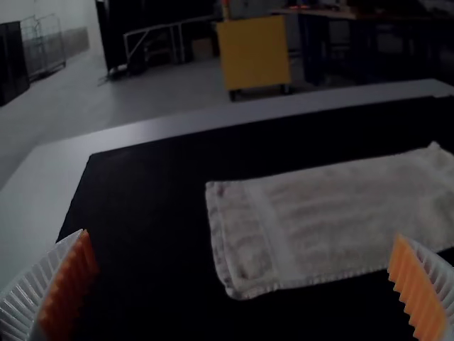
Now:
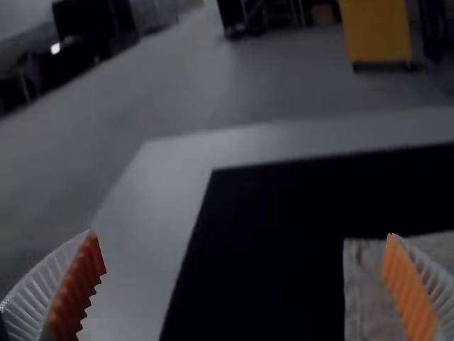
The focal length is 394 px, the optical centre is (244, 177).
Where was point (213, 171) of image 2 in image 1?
[91, 155]
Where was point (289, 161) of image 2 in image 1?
[157, 141]
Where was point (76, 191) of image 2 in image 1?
out of view
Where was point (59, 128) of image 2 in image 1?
out of view
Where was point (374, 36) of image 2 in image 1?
[252, 62]
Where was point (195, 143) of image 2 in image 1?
[76, 141]
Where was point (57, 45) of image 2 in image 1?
out of view
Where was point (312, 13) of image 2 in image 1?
[192, 47]
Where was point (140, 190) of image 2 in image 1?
[29, 178]
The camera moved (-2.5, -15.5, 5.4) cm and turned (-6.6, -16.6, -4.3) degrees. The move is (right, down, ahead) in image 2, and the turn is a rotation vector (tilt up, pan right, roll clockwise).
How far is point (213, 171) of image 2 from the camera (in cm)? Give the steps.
In image 1: (91, 155)
Lens distortion: too large to triangulate
Depth by eye: about 84.5 cm
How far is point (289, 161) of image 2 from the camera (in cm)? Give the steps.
In image 1: (157, 141)
Lens distortion: small
With the camera's turn undone = (157, 141) rotated by (6.6, 16.6, 4.3) degrees = (277, 93)
Disparity in y = 93 - 161 = -68 px
Pixels from centre = 93 - 177 = -84 px
Depth = (focal length * move down - pixels from centre * move ahead) / disparity = (394 * (-15.5) - (-84) * 5.4) / (-68) = (-6107 - (-453.6)) / (-68) = -5653.4 / (-68) = 83.1 cm
